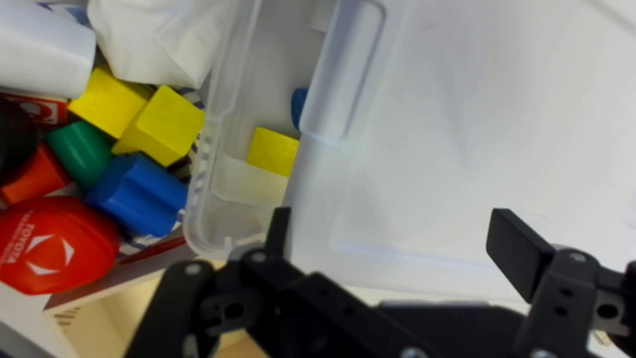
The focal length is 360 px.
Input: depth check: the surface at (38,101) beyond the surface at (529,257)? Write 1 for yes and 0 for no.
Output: 1
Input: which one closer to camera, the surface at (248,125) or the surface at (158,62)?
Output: The surface at (158,62).
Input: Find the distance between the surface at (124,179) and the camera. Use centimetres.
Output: 20.2cm.
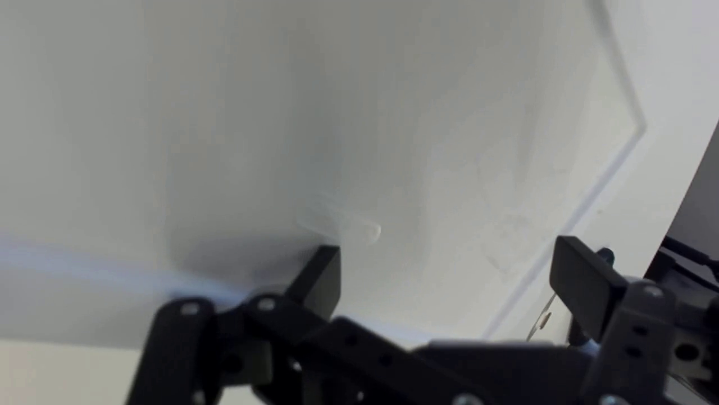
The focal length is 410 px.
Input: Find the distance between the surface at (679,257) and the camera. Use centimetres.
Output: 145.4cm.
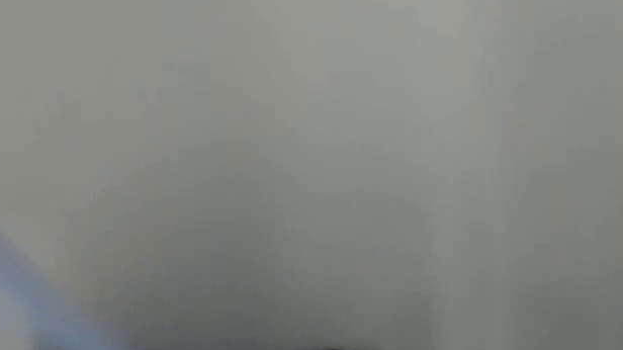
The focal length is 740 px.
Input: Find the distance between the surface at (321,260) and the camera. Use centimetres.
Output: 14.6cm.
